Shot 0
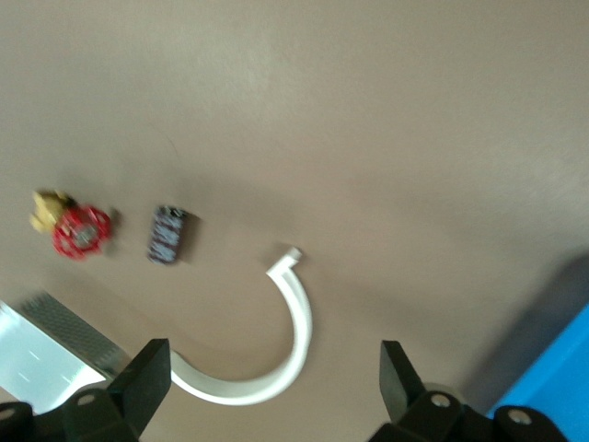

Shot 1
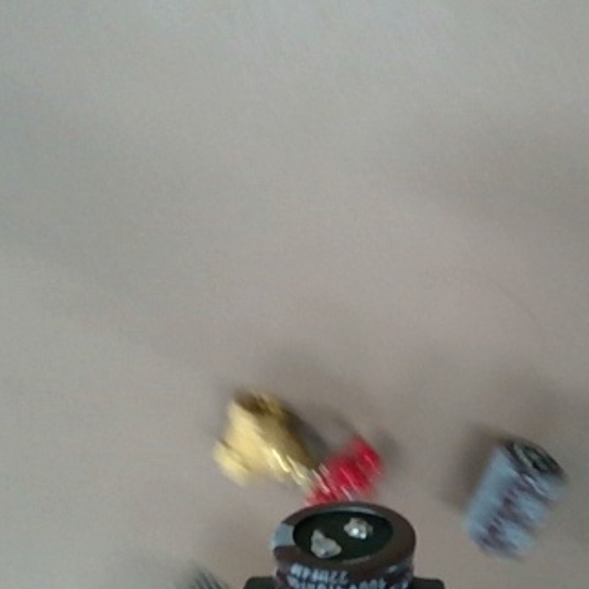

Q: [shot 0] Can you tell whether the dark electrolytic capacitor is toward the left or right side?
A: left
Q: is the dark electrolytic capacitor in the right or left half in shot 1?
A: right
